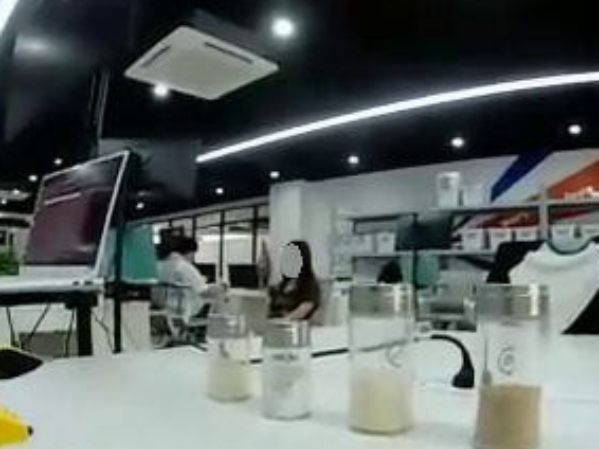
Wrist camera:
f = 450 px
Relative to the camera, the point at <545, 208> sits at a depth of 430 centimetres.
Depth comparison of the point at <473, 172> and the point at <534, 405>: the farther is the point at <473, 172>.
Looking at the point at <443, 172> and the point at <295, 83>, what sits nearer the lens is the point at <295, 83>.
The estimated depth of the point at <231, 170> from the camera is 602 centimetres.
